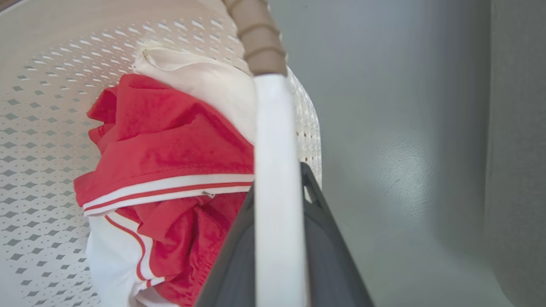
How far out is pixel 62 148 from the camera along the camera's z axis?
0.750 ft

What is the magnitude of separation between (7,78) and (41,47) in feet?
0.133

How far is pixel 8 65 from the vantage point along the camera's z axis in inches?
6.83

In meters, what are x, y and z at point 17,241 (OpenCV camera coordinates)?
(-0.210, 0.072, 0.202)

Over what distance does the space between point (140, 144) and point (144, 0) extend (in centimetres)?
8.3

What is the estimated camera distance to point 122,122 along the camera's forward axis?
0.177 metres

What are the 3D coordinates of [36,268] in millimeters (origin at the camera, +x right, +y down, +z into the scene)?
(-192, 94, 201)

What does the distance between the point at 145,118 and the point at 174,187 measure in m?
0.056

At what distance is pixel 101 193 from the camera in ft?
0.564

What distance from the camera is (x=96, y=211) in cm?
17.8

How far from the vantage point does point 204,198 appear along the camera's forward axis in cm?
16.2

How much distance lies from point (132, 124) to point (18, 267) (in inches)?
6.06

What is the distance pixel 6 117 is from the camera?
0.193 metres

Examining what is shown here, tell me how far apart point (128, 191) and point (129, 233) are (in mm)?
37

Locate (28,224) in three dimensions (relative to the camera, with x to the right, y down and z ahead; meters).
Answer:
(-0.207, 0.060, 0.210)

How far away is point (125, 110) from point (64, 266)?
0.150m

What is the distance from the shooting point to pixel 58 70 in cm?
19.4

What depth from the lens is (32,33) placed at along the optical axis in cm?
15.8

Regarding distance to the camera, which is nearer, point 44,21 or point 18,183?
point 44,21
